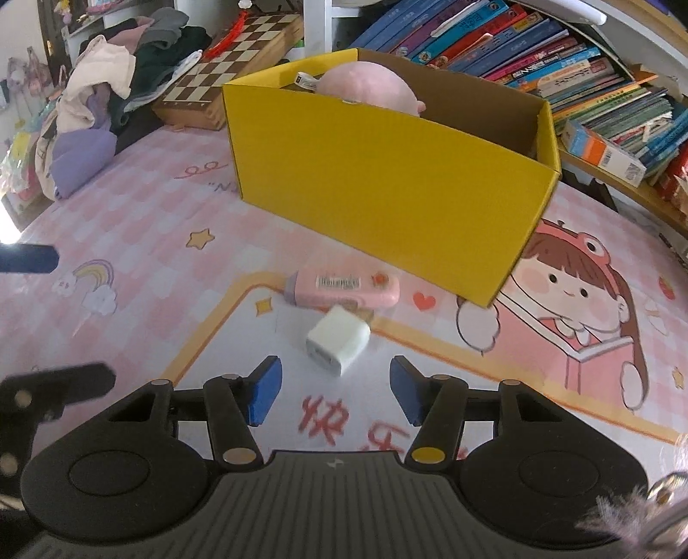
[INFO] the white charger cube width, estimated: 30 millimetres.
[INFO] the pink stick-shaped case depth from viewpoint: 207 millimetres.
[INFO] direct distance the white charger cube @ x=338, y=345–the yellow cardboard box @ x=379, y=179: 105 millimetres.
